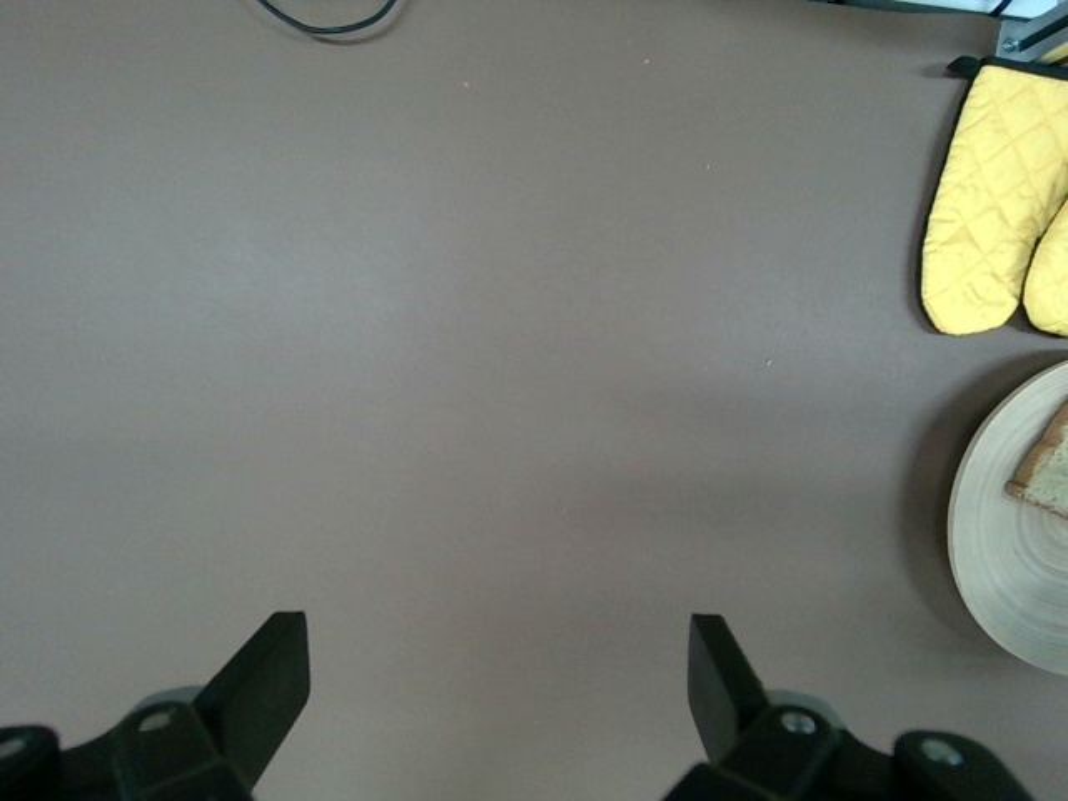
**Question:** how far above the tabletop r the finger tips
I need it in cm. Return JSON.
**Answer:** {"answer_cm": 41.7}

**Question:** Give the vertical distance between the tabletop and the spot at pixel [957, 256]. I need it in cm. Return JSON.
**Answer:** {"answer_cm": 1.6}

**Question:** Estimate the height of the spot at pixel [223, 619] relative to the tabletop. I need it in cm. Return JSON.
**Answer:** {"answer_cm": 0.0}

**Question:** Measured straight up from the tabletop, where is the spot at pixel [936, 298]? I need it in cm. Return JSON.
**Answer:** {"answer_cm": 1.6}

